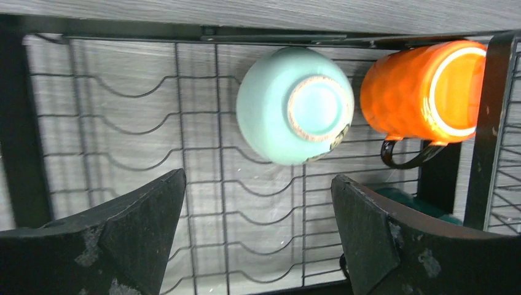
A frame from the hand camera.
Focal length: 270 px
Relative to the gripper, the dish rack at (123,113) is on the left.
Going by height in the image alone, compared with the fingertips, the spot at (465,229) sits lower.
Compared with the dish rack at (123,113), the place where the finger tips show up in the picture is lower.
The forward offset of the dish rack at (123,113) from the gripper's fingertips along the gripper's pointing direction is 11.6 centimeters.
